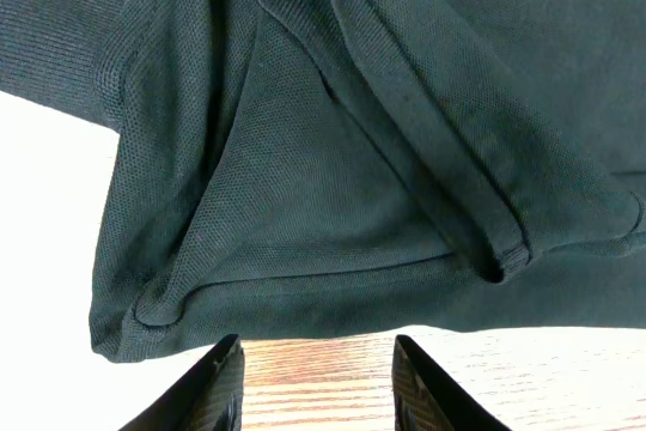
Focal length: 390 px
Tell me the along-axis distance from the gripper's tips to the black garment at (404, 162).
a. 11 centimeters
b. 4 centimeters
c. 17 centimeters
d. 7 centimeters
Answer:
d. 7 centimeters
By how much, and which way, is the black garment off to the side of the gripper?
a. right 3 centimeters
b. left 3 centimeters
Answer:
a. right 3 centimeters
